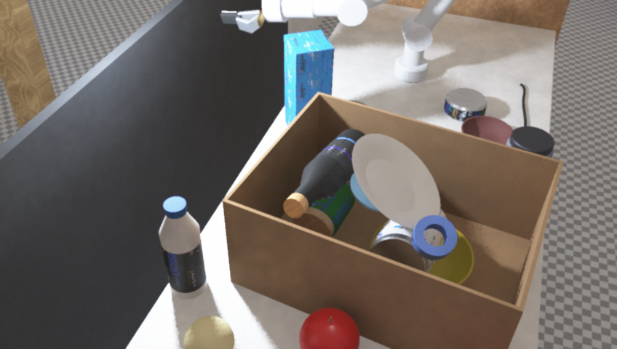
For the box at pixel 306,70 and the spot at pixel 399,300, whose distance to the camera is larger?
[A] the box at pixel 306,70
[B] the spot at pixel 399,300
A

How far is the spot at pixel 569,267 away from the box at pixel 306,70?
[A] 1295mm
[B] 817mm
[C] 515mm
A

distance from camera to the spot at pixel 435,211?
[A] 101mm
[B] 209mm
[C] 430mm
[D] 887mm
D

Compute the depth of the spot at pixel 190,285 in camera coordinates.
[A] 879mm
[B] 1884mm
A

